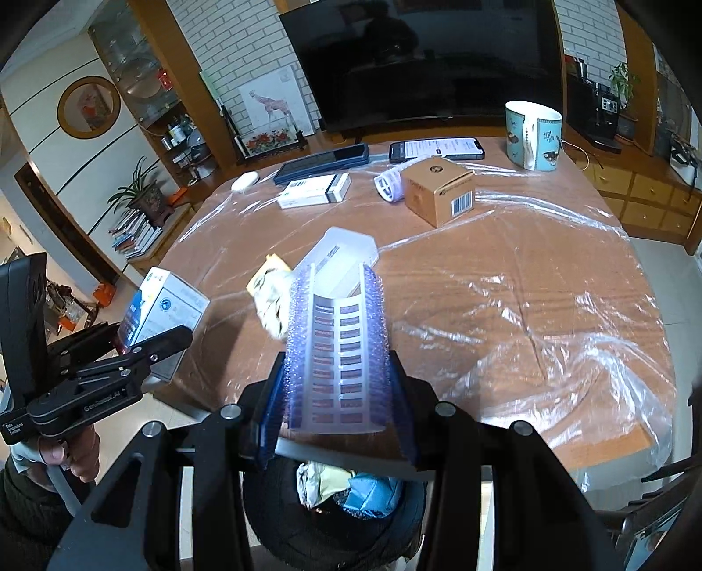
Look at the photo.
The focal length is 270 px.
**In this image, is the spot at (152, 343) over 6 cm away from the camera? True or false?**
True

